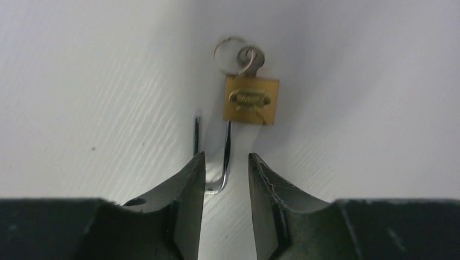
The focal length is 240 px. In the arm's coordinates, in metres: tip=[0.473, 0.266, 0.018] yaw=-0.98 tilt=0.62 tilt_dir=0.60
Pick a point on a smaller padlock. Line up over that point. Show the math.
Smaller padlock: at (251, 91)
Spot straight below the gripper: (226, 153)
Offset right in the image ~ 0.015 m
Offset up in the image ~ 0.042 m
Image right, in the arm's axes = (cos(yaw), sin(yaw)) = (cos(-0.98), sin(-0.98)) = (0.557, -0.830)
Image up, in the arm's axes = (-sin(yaw), cos(yaw)) = (0.830, 0.557)
Move = offset right * image right + offset up * image up = 0.015 * (0.557, -0.830) + 0.042 * (0.830, 0.557) = (0.043, 0.011) m
Target = tip + move = (0.473, 0.266) + (0.043, 0.011) = (0.516, 0.277) m
Distance to move = sqrt(0.043**2 + 0.011**2) = 0.044 m
Lined up already (within 0.02 m)? 0.044 >= 0.02, so no
